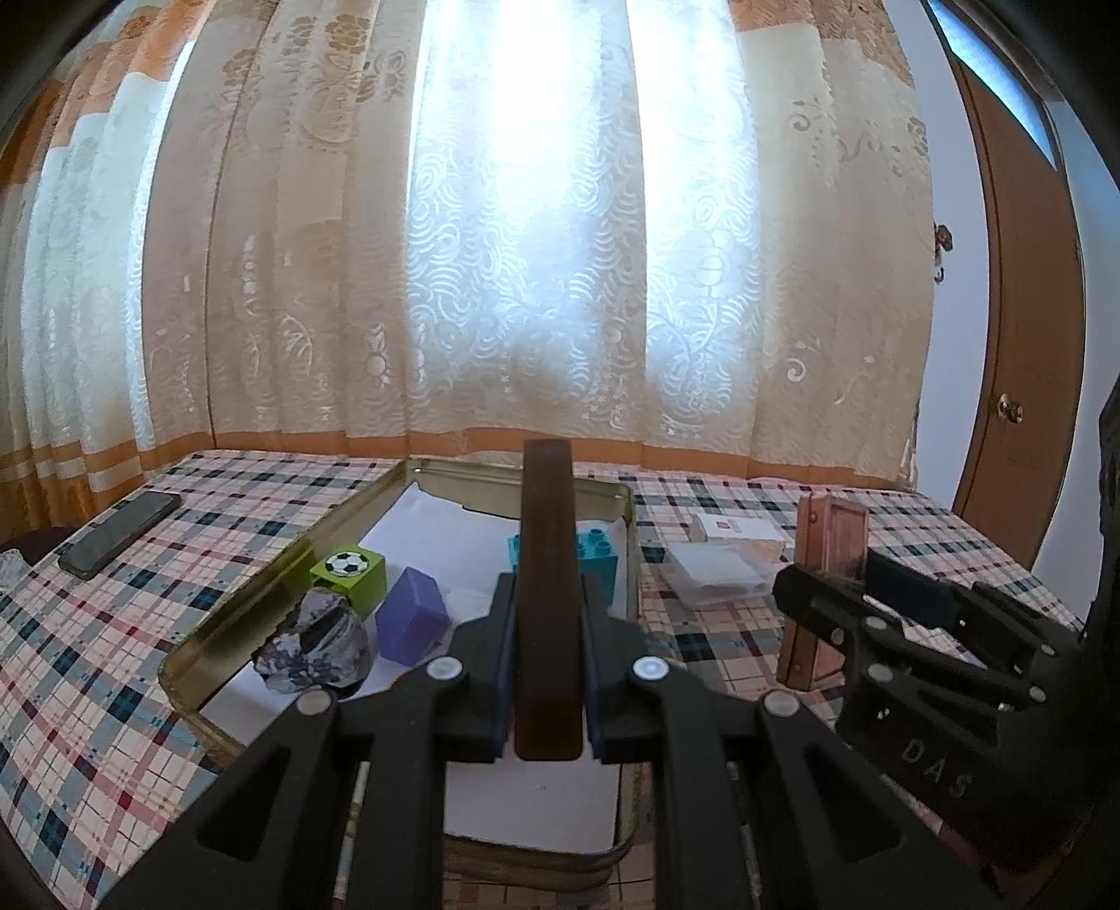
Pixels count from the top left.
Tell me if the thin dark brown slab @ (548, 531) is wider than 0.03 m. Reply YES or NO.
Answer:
NO
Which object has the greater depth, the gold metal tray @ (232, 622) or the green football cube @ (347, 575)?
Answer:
It would be the green football cube.
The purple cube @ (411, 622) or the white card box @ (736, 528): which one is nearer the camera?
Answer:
The purple cube is closer.
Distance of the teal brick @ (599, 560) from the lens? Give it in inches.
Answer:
That's 9.9 in.
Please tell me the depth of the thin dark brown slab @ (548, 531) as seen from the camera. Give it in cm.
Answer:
About 11.8 cm from the camera.
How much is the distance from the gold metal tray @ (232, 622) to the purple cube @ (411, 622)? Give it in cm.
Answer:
It comes to 9.8 cm.
